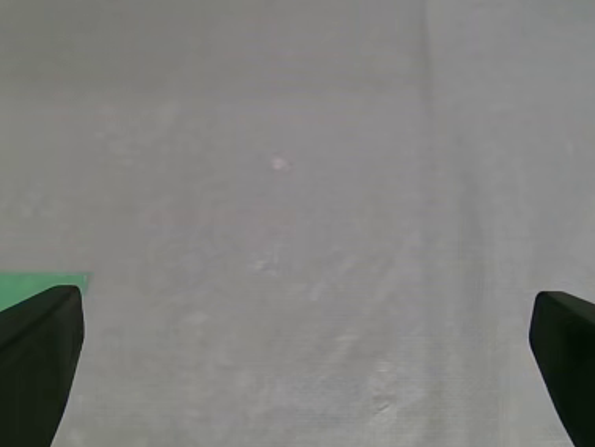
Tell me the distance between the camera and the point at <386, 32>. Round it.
30 cm.

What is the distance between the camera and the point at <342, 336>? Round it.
29 cm.

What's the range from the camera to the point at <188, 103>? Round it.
30 cm.

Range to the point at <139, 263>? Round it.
29 cm.

